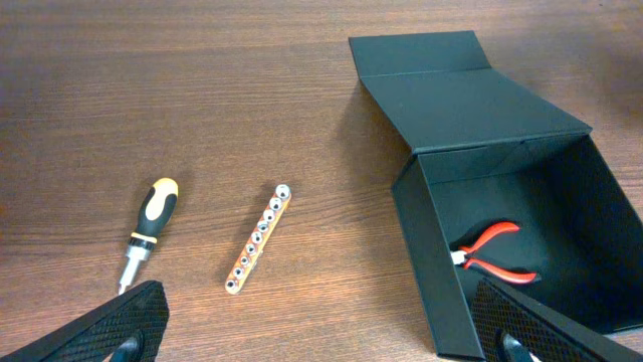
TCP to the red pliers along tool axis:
8 in
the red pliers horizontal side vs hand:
right
